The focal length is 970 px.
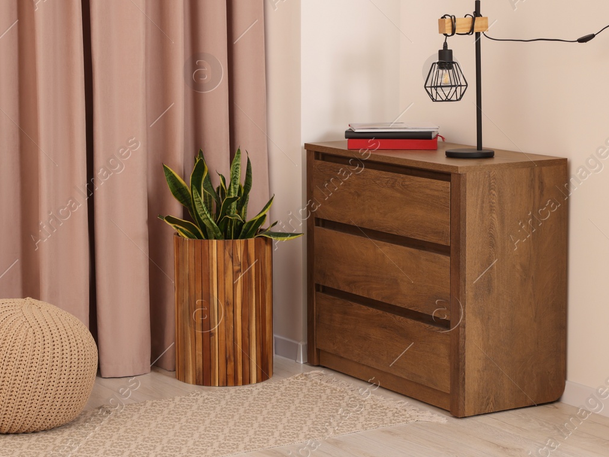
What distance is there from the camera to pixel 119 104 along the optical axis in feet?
10.7

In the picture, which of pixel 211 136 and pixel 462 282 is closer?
pixel 462 282

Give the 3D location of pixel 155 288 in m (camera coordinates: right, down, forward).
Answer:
(-0.53, 0.22, 3.50)

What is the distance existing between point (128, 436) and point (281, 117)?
1344 mm

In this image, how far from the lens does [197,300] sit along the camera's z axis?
3180mm

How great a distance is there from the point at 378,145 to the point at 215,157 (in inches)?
24.9

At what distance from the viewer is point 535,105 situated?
121 inches

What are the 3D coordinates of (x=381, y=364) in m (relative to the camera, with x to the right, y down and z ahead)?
(0.25, 0.44, 3.15)

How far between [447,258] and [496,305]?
201mm

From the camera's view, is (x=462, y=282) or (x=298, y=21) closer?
(x=462, y=282)

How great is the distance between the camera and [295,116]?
3.47 meters

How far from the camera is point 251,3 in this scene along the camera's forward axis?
348 centimetres

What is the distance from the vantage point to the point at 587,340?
116 inches

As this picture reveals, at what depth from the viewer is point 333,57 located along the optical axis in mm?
3488

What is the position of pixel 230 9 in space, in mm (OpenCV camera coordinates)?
(-270, -798, 3520)

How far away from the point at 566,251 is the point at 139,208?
1.40 metres

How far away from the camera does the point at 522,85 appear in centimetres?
312

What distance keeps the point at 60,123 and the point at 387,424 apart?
1439mm

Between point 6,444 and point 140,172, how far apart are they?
1027 millimetres

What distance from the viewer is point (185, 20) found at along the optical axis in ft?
11.2
